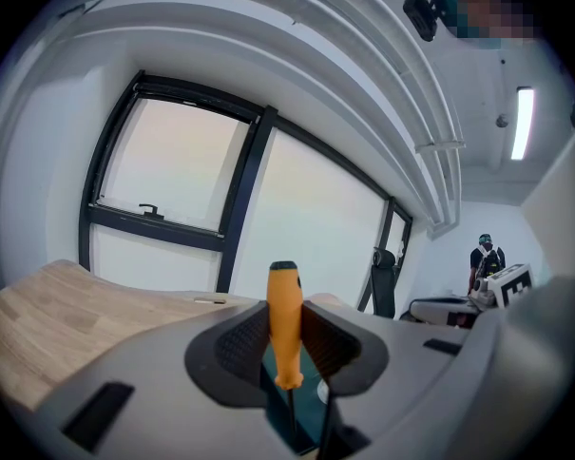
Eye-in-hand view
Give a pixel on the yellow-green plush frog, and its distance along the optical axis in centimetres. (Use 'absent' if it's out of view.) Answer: absent
